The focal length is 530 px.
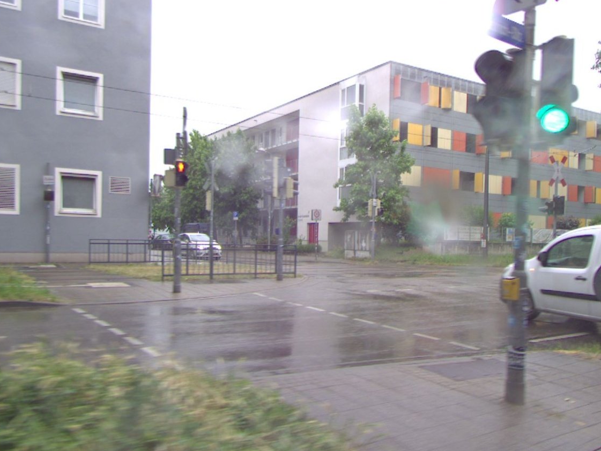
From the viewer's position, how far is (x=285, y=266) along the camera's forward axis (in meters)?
18.6

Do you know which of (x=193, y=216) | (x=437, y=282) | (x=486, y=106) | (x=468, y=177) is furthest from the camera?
(x=193, y=216)

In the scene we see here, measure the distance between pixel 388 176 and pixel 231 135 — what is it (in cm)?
1835

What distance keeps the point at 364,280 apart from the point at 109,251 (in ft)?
39.0

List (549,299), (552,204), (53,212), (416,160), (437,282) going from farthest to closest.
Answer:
(416,160), (552,204), (53,212), (437,282), (549,299)

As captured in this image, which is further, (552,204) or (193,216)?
(193,216)

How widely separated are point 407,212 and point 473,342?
24.6 metres

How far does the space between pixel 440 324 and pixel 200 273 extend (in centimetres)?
821

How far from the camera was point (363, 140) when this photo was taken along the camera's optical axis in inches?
1269

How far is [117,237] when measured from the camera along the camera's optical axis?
71.7 ft

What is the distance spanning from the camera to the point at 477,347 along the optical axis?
23.0 feet

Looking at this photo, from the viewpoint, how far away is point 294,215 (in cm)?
4859

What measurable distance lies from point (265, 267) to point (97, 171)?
867cm

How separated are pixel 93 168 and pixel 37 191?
7.51 ft

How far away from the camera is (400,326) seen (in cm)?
839

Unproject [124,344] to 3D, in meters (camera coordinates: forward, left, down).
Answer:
(21.74, 7.37, 4.75)

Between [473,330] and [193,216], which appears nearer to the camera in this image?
[473,330]

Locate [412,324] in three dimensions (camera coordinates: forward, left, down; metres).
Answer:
(8.71, -1.84, 1.57)

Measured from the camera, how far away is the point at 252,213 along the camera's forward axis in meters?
47.6

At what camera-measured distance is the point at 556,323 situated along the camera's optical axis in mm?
9221

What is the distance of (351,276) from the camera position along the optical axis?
15814mm

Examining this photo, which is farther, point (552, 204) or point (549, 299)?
point (552, 204)

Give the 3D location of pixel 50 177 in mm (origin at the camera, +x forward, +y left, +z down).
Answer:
(20324, 9718, -1792)
